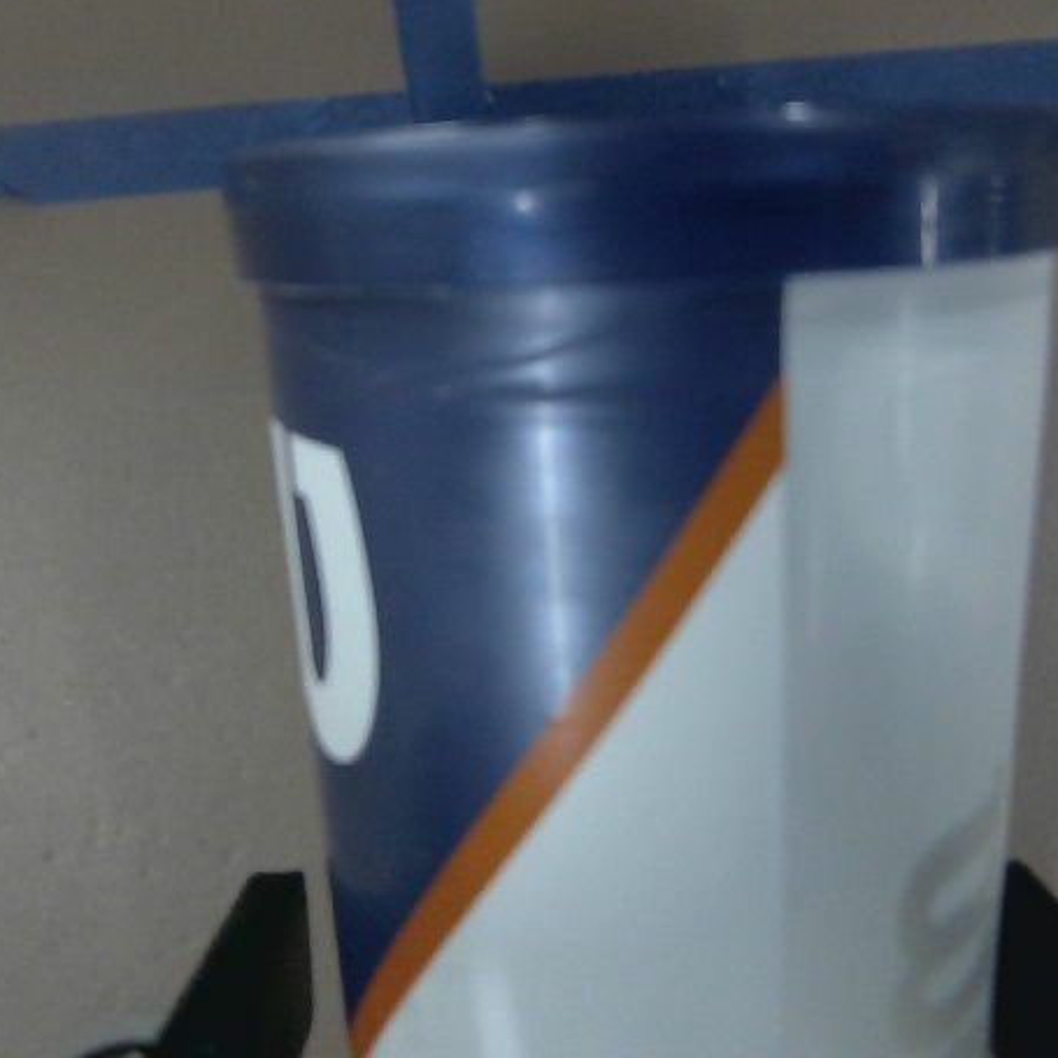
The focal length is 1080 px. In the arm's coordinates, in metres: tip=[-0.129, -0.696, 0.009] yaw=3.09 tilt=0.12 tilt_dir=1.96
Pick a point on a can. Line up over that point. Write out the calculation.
Can: at (654, 429)
Spot straight below the gripper: (623, 865)
Offset right in the picture ≈ -0.002 m
Offset up in the picture ≈ 0.077 m
Picture right, in the arm's axes = (cos(yaw), sin(yaw)) = (cos(3.09), sin(3.09)) = (-0.999, 0.052)
Picture up, in the arm's axes = (-sin(yaw), cos(yaw)) = (-0.052, -0.999)
Move = offset right × picture right + offset up × picture up = -0.002 × (-0.999, 0.052) + 0.077 × (-0.052, -0.999) = (-0.002, -0.077) m
Goal = tip + move = (-0.129, -0.696) + (-0.002, -0.077) = (-0.131, -0.773) m
Length of the move = √((-0.002)² + (-0.077)²) = 0.077 m
Lined up already (within 0.02 m)? 0.077 ≥ 0.02, so no
